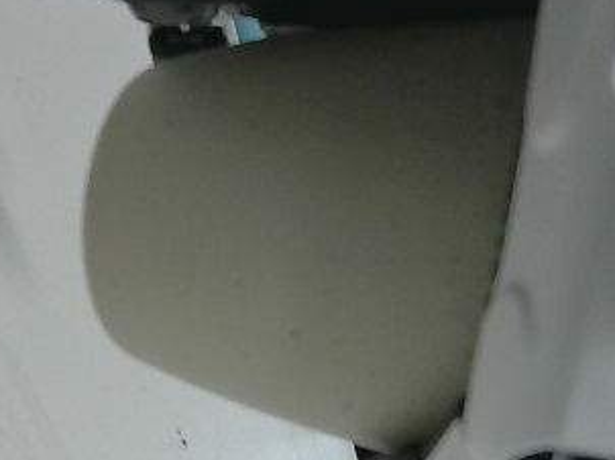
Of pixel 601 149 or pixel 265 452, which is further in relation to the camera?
pixel 265 452

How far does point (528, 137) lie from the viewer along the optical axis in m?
0.084

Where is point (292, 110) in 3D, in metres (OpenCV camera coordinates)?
(-0.002, -0.015, 0.117)

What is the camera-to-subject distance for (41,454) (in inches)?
11.89

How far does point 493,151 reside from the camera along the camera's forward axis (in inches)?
4.03

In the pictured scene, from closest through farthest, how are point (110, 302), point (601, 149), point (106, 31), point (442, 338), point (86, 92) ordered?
point (601, 149) < point (442, 338) < point (110, 302) < point (86, 92) < point (106, 31)

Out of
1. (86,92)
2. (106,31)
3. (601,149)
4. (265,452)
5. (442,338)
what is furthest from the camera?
(265,452)

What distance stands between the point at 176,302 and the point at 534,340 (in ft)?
0.188

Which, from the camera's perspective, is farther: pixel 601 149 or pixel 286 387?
pixel 286 387

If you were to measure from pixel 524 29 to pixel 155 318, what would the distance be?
2.42 inches

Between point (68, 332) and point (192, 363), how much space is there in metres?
0.217

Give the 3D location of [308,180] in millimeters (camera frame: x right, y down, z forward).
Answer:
(0, -6, 113)

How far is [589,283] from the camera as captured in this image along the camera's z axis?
0.079 meters

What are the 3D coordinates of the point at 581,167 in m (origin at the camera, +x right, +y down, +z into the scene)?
(0.023, -0.005, 0.078)

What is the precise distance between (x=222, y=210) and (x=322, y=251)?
16 millimetres

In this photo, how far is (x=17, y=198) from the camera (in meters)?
0.316

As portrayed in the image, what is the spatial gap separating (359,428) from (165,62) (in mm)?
63

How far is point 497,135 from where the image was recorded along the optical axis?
0.337ft

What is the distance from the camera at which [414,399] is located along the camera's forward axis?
4.31 inches

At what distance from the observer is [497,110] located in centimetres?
10.4

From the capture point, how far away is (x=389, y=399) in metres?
0.111

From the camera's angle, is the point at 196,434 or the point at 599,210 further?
the point at 196,434

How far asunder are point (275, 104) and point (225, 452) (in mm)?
383
